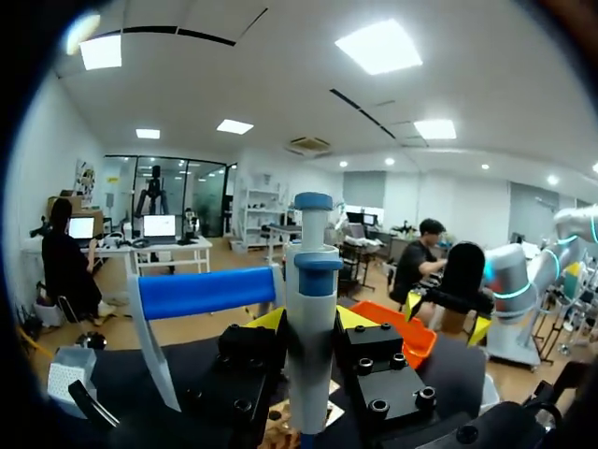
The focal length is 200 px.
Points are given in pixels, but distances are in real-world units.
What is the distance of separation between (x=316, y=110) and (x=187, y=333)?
10.439 ft

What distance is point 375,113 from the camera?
2.356 m

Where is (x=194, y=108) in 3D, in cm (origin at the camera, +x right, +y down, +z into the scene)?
(-181.7, -199.9, 231.1)

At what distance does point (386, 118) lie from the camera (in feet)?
7.978

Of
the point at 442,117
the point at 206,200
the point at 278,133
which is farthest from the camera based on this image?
the point at 206,200

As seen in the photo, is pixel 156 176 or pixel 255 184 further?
pixel 255 184

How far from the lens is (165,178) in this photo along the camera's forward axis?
14.106ft

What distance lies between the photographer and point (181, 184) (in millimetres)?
4657

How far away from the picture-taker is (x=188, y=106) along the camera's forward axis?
218.9 centimetres

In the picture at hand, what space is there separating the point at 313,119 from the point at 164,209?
108.06 inches

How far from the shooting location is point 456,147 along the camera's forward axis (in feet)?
8.597

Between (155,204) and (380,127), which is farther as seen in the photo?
(380,127)

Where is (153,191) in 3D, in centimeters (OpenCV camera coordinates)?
(-226.7, -62.9, 220.2)

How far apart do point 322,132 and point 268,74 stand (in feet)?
6.124

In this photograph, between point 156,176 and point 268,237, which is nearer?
point 156,176

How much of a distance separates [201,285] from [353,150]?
179.29 inches

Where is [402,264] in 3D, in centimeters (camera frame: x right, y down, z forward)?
(89.2, 28.6, 173.4)

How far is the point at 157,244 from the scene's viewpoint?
1.380m

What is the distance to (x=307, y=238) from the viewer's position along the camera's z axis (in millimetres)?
88

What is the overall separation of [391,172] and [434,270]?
459.3 cm

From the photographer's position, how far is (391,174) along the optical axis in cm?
530.0

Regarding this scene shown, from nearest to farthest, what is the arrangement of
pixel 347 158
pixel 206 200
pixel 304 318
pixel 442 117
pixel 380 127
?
pixel 304 318, pixel 442 117, pixel 380 127, pixel 347 158, pixel 206 200

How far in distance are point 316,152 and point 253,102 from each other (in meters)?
2.627
